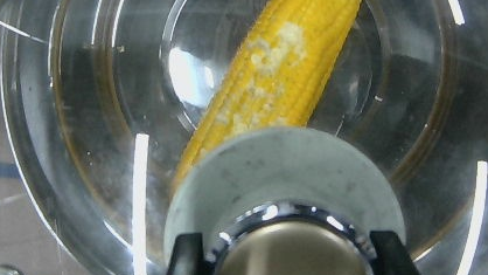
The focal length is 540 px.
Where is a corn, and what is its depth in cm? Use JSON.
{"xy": [278, 76], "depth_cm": 26.2}
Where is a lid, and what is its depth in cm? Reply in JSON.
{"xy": [465, 97], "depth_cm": 24.0}
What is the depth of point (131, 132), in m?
0.260
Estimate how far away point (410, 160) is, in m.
0.262
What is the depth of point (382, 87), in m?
0.276
